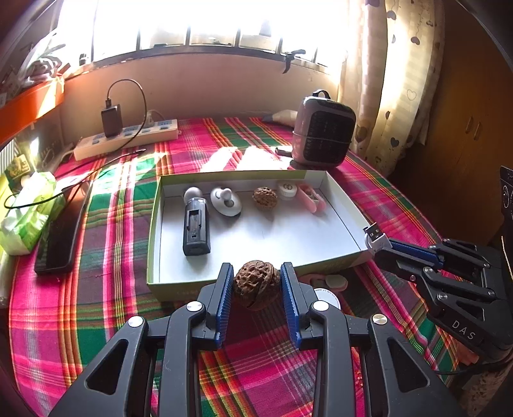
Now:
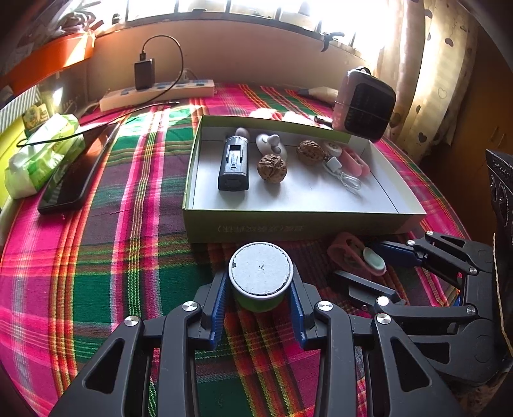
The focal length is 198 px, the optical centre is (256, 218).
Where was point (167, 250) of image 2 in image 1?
[143, 307]
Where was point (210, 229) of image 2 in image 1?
[172, 293]
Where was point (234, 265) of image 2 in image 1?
hidden
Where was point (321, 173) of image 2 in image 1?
[276, 217]
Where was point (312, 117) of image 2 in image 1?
[273, 149]
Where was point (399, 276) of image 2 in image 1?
[352, 308]
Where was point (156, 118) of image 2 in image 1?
[125, 171]
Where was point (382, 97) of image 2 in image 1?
[340, 120]
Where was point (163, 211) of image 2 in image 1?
[137, 274]
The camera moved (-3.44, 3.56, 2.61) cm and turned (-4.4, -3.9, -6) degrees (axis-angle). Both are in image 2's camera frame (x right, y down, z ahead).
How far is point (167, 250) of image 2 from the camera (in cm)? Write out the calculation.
Match in image 1: (143, 307)
Lens distortion: too large to triangulate
Depth ≈ 12.9 cm
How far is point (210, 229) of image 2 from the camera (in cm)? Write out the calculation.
Match in image 1: (172, 293)
Lens distortion: too large to triangulate
Depth ≈ 12.5 cm
